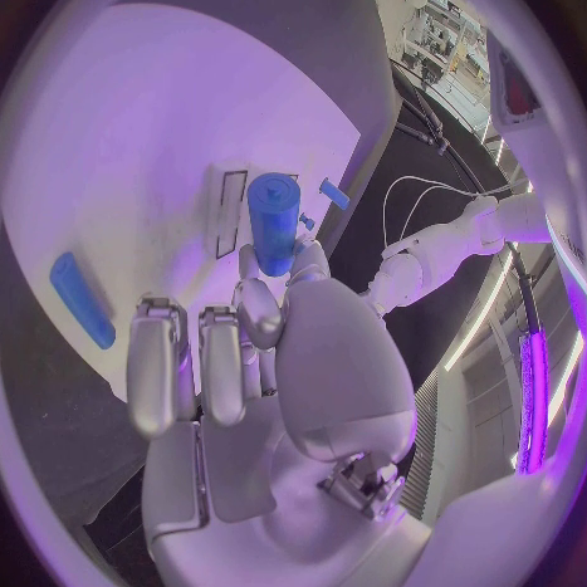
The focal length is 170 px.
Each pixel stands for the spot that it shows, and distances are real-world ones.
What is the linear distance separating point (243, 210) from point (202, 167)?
0.133 ft

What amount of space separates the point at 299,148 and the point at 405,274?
0.275 metres

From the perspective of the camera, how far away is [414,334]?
2.908ft

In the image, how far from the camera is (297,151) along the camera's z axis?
0.468 ft

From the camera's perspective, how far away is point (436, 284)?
29.1 cm

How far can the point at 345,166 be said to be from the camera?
10.37 inches

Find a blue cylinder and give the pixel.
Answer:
[274,221]

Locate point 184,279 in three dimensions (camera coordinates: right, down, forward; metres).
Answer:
(-0.087, -0.009, 0.117)

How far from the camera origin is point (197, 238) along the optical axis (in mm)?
108

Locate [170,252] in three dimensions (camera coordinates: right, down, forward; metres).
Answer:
(-0.081, -0.022, 0.092)

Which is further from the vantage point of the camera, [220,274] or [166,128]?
[220,274]

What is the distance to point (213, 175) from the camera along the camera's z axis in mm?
89

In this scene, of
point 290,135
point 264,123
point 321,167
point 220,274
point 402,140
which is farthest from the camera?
point 402,140

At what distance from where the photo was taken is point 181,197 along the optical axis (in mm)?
80

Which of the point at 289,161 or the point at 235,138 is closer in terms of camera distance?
the point at 235,138

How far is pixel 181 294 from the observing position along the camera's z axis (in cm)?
12.2

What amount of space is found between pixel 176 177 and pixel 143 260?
1.76 inches

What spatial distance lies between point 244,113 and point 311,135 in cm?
8.9
